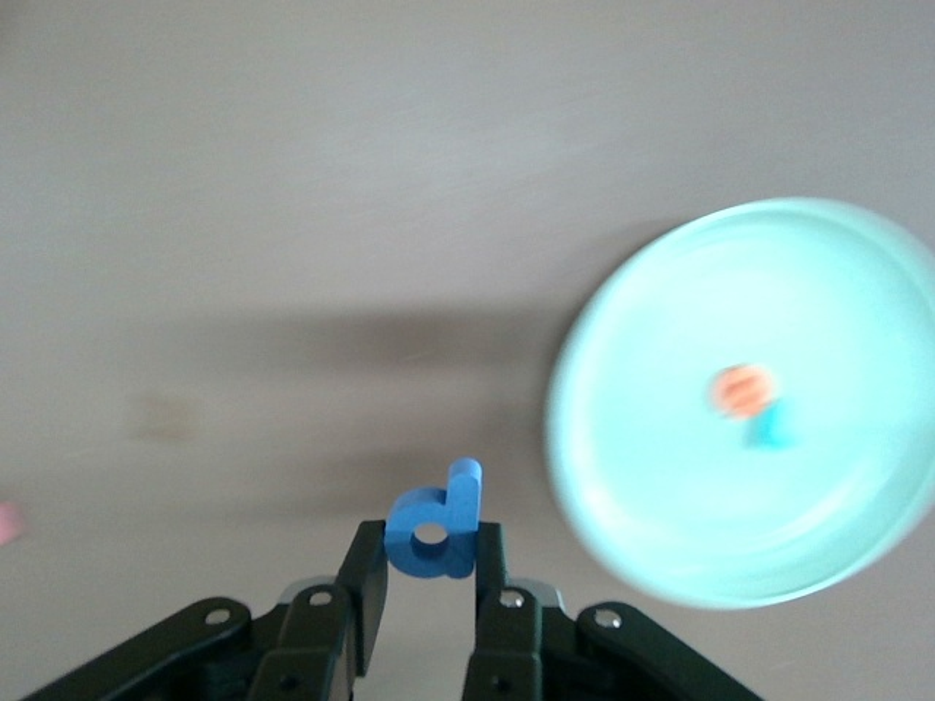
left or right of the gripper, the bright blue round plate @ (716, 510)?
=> Right.
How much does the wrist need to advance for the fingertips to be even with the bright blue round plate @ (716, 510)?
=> 12.3 centimetres.
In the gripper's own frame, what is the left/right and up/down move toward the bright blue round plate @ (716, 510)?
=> Right by 13.9 centimetres / down by 3.7 centimetres.
